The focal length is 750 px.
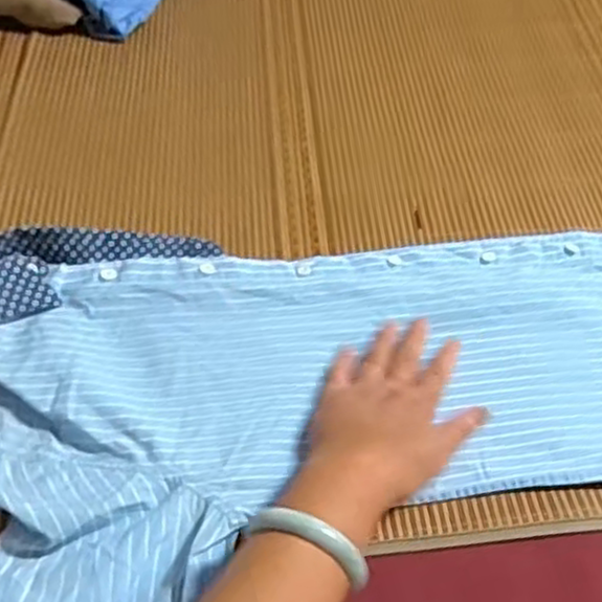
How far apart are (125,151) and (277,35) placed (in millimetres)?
242

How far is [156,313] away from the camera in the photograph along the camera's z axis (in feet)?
1.98

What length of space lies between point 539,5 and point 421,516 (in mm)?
697

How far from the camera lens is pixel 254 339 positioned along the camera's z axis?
588 millimetres

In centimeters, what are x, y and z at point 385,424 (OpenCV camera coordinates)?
(5.7, 8.3, 48.7)

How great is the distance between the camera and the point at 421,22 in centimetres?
90.8

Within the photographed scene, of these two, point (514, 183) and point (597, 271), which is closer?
point (597, 271)

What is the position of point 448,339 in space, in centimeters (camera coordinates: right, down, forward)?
(11.8, 3.2, 58.7)

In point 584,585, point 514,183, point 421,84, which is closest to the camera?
point 584,585

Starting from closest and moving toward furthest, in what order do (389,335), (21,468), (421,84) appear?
(21,468), (389,335), (421,84)

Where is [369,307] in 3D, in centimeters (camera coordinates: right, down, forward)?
(5.6, 0.7, 60.5)

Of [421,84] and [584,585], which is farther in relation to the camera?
[421,84]

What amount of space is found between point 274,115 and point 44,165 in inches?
8.84

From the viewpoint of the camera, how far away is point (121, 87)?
2.743ft

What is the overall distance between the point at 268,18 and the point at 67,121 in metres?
0.27

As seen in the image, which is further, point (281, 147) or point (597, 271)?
point (281, 147)

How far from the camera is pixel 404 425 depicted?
0.49 m

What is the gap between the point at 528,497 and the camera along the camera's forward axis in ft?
1.61

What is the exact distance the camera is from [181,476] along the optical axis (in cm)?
50.1

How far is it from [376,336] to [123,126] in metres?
0.36

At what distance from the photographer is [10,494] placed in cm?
48.6

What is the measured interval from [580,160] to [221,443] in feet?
1.50

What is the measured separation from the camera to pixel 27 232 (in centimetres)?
63.5
